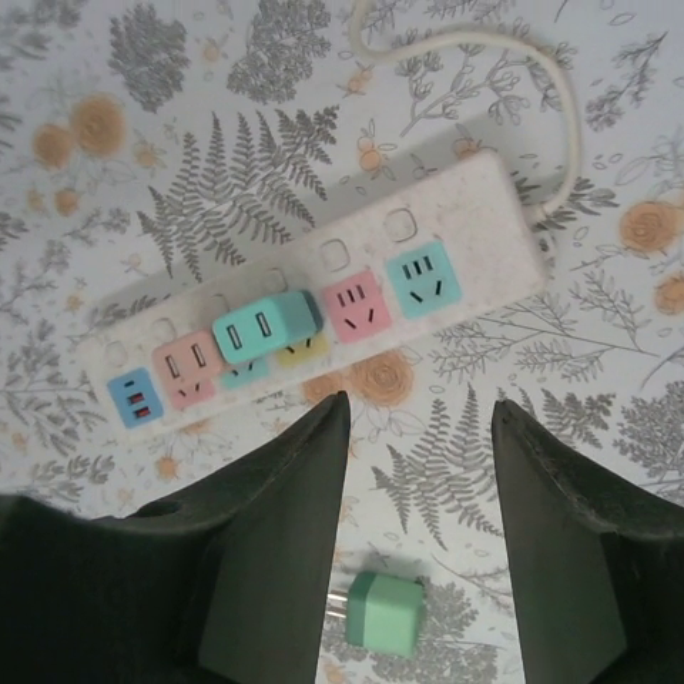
<question>Of the teal cube at pixel column 277, row 321 or the teal plug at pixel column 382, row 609, which would a right-moving sweep hit last?</question>
<answer>The teal plug.</answer>
<question>Zoomed in at the top of this image and scrolling down, which of the teal plug or the teal cube at pixel column 277, row 321 comes into view first?</question>
<answer>The teal cube.</answer>
<question>In a horizontally flipped copy of this photo, which side would the teal cube at pixel column 277, row 321 be on compared with the teal plug, right or left?</question>
<answer>Right.</answer>
<question>If each object's y is its pixel distance from the top edge of the image, which is farther from zero, the teal cube at pixel column 277, row 321 or the teal plug?</question>
<answer>The teal plug.</answer>
